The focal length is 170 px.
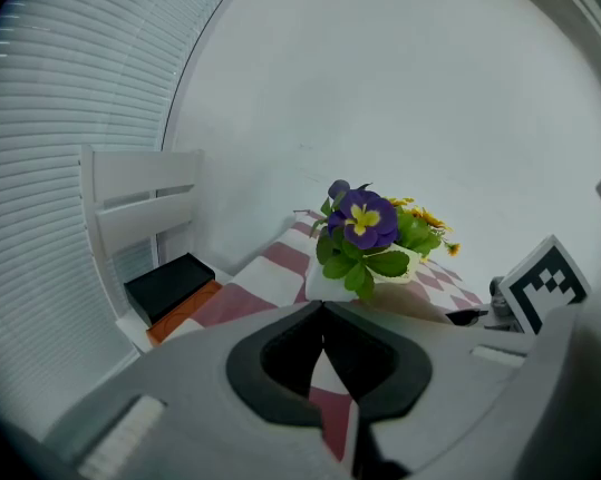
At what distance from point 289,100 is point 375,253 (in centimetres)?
60.6

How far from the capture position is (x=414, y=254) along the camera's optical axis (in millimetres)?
282

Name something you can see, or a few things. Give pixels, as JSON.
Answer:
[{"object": "black box", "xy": [170, 285]}]

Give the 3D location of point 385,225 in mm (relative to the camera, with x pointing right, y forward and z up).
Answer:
(72, 133, 12)

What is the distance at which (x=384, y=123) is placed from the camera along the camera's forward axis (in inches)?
16.68

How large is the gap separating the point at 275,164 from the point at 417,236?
51.6 cm

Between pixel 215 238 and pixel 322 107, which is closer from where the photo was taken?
pixel 322 107

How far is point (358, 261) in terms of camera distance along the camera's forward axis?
5.62 inches

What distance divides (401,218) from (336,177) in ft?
1.066

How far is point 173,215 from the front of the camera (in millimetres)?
468

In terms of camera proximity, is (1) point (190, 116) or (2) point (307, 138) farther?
(2) point (307, 138)

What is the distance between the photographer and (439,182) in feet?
1.443

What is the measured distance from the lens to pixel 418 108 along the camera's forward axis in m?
0.368

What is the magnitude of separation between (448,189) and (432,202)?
7.8 cm

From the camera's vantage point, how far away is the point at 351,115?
0.443 meters

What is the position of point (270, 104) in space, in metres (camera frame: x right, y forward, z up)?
(-0.122, 0.494, 0.482)

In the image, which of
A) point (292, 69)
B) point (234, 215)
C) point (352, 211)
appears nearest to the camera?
point (352, 211)

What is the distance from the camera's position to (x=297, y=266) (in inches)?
10.57
